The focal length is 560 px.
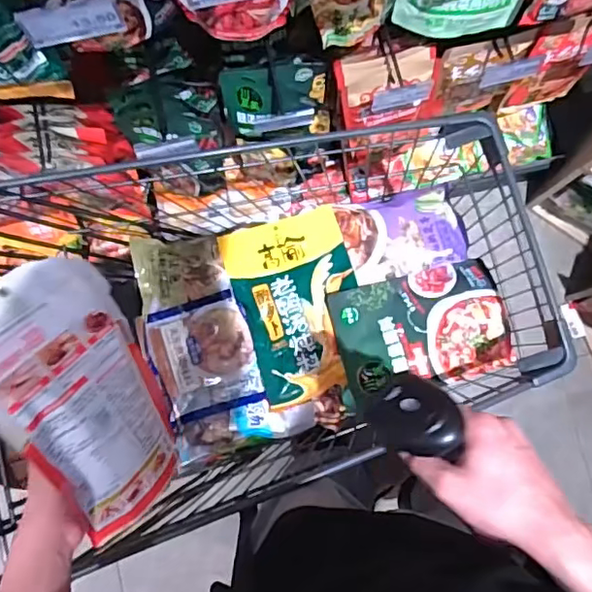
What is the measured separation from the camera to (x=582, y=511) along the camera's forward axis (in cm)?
133.9

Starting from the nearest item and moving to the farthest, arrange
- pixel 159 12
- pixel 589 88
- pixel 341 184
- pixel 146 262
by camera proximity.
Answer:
pixel 159 12
pixel 146 262
pixel 341 184
pixel 589 88

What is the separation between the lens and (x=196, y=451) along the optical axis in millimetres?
864

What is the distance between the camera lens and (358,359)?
0.84 metres

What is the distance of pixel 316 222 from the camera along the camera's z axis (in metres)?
0.92

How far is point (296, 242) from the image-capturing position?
91.3cm

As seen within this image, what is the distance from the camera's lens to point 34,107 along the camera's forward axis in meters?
0.92

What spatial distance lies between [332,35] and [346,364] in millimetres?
486

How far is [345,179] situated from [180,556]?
1.04 metres

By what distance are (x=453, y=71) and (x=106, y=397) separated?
2.732ft

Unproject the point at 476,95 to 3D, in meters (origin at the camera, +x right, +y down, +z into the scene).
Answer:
(0.353, -0.393, 1.105)

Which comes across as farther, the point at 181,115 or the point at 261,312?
the point at 181,115

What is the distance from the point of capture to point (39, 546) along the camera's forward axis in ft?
1.55

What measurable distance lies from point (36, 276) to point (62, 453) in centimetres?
16.5

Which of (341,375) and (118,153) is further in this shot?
(118,153)

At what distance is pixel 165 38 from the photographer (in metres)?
1.02

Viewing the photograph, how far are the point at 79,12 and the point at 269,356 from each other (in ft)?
1.69

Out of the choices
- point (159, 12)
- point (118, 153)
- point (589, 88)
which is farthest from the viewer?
point (589, 88)

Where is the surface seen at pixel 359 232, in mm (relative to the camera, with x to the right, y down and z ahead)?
(102, -102, 902)

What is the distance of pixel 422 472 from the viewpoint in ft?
1.46

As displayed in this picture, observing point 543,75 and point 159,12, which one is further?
point 543,75

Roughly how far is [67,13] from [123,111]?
15.55 inches

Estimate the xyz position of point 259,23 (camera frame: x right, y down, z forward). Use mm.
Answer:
(-53, -398, 826)
